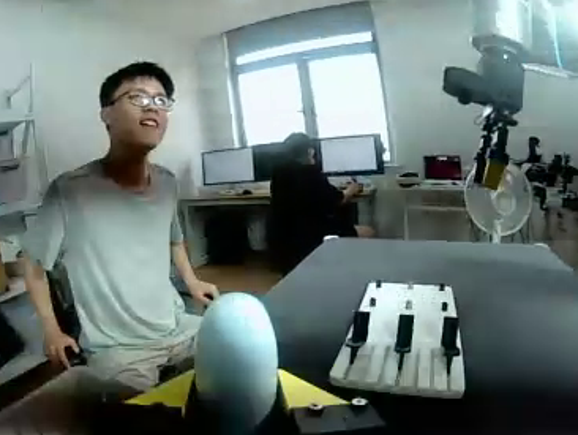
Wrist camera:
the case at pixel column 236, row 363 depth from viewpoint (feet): 0.3
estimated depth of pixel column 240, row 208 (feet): 11.1
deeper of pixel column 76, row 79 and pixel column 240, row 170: pixel column 240, row 170
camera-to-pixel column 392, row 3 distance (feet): 8.4
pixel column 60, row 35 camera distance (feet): 5.9
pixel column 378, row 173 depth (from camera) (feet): 8.7
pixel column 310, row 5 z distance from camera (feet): 8.9
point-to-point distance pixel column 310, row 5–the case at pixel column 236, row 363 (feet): 11.0
